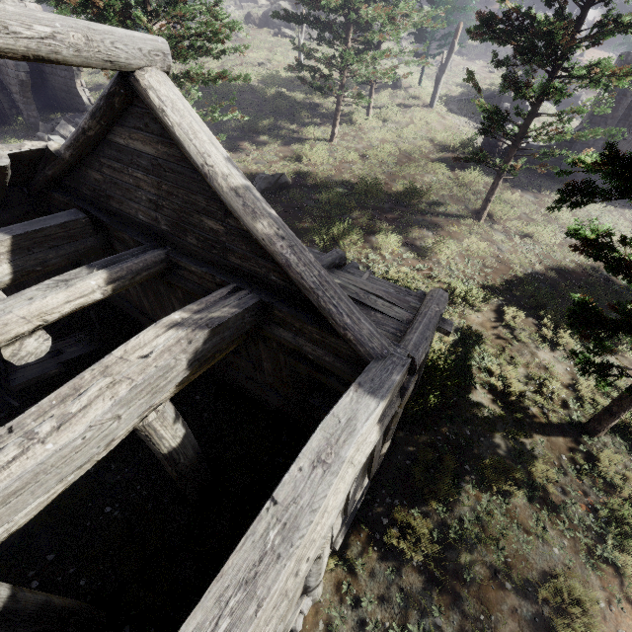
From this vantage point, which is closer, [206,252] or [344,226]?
[206,252]

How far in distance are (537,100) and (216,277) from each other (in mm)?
14366

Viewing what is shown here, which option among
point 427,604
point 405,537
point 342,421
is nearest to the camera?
point 342,421

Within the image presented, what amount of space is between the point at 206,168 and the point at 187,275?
2060 millimetres

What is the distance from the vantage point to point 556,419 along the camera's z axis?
8.20 meters

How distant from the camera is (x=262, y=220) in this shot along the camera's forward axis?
13.5 feet

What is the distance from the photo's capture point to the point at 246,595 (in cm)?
219

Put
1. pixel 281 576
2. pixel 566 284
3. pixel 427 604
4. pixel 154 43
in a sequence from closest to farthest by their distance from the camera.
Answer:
pixel 281 576 < pixel 154 43 < pixel 427 604 < pixel 566 284

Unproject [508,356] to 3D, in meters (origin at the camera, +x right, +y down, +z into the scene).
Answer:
(5.80, 1.24, 9.54)

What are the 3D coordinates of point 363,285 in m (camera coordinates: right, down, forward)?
(0.88, -0.55, 5.80)

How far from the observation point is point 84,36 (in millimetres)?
3514

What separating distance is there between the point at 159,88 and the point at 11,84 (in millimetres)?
22307

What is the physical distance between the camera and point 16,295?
4.27 meters

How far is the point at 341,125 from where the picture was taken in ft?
71.1

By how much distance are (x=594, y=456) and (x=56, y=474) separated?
413 inches

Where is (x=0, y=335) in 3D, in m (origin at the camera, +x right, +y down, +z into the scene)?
(-3.94, 0.24, 3.95)

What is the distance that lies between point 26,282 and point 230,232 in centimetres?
700

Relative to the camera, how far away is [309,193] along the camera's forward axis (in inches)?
603

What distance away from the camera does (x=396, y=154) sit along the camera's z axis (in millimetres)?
19344

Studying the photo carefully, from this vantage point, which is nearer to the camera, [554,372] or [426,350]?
[426,350]

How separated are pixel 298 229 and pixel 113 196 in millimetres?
8039

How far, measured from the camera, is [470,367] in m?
8.96

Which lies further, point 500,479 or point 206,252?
point 500,479
